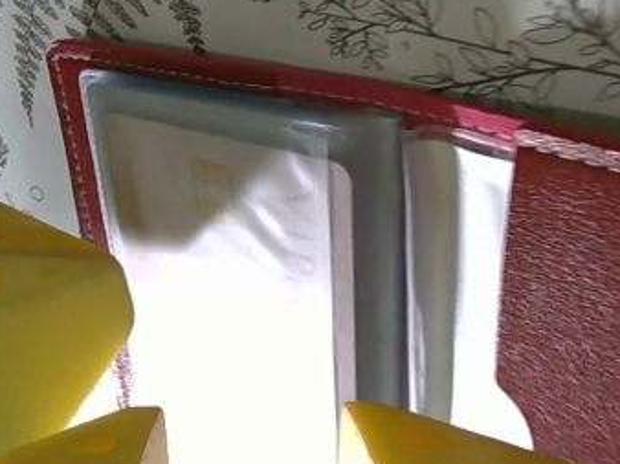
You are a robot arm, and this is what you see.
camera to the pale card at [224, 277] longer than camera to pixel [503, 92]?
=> Yep
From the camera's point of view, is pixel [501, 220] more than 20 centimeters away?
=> Nope
